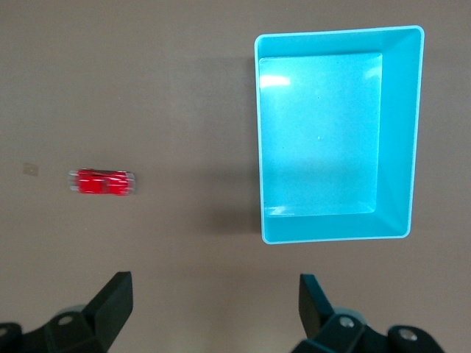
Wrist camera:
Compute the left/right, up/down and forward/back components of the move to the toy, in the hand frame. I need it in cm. Travel 23.8 cm left, 0.8 cm up and 37.1 cm forward.
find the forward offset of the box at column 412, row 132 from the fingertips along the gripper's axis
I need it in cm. 27.9 cm more.
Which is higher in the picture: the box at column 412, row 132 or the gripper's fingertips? The box at column 412, row 132 is higher in the picture.
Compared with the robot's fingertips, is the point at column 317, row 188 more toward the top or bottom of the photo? The point at column 317, row 188 is closer to the top edge than the robot's fingertips.
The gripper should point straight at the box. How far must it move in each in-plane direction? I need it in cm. 28.1 cm right and 9.8 cm up to line up with the box.
